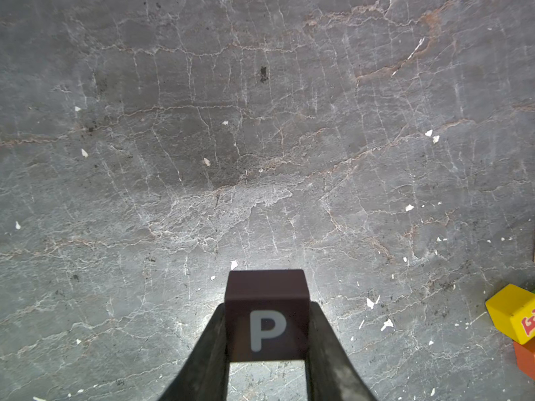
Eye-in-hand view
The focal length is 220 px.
> I'm about to grab the block @ (265,295). How wide is it?
A. 16 millimetres
B. 29 millimetres
B
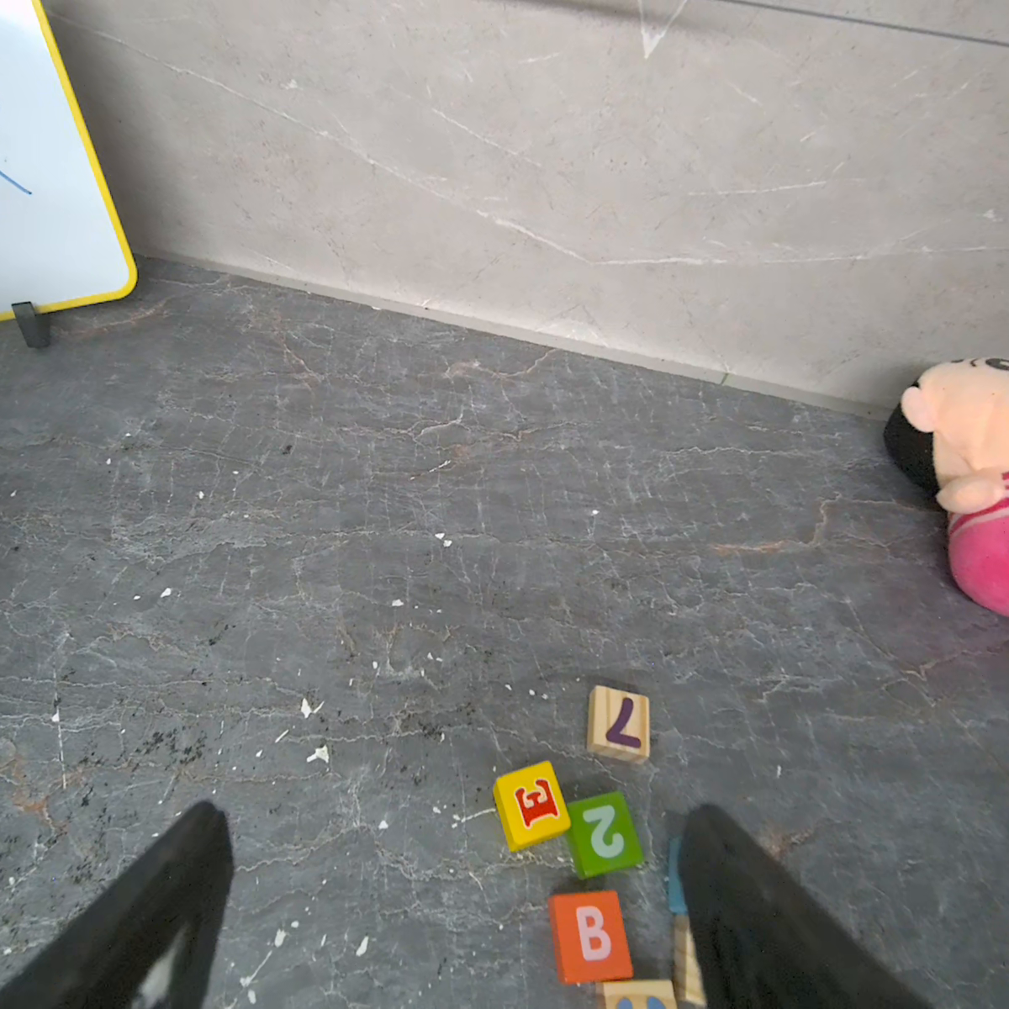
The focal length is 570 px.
> I'm about to grab the green block @ (604,838). How wide is it?
A. 33 millimetres
B. 54 millimetres
C. 150 millimetres
D. 90 millimetres
A
